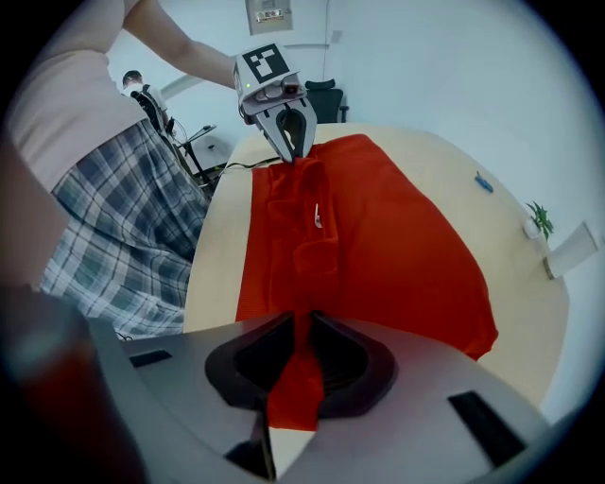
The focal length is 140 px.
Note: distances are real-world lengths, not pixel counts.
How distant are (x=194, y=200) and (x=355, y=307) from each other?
1.042ft

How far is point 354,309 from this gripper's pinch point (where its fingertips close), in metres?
0.058

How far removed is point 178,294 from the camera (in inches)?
7.27

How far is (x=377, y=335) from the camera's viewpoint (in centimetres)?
6.1

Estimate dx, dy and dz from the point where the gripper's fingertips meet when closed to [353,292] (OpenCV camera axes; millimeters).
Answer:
(53, -6, 19)

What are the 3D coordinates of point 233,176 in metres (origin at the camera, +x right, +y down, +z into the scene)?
(-0.146, -0.139, 0.269)

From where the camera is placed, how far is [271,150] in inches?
12.87

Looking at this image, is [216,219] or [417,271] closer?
[417,271]

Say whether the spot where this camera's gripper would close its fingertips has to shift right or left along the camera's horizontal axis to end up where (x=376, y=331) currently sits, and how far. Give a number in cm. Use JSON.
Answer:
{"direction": "right", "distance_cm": 4.7}

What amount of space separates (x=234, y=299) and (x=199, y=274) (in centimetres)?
6.0

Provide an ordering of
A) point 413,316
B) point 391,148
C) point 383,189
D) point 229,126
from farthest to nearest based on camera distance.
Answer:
1. point 229,126
2. point 391,148
3. point 383,189
4. point 413,316

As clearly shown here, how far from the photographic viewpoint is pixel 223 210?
212 mm

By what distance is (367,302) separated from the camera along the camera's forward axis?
11.9 centimetres

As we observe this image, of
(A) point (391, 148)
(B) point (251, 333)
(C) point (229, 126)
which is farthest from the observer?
(C) point (229, 126)

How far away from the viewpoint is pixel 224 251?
168 mm

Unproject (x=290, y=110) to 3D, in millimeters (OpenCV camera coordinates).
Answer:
(-20, -211, 181)

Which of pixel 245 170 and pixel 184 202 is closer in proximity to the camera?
pixel 184 202

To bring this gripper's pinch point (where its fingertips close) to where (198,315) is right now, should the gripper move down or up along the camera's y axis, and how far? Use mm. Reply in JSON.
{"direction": "down", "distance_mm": 26}

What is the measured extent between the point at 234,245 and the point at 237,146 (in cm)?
40.8

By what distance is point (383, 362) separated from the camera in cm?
4.0

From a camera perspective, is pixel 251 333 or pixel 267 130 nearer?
pixel 251 333

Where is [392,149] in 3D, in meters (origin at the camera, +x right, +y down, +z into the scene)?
(0.247, -0.255, 0.317)

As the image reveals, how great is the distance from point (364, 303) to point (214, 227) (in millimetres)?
218

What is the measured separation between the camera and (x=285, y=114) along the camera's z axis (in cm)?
19.4

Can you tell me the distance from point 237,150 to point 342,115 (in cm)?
124.6

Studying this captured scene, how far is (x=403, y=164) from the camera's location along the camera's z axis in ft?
0.880

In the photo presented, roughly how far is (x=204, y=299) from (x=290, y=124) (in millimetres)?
301
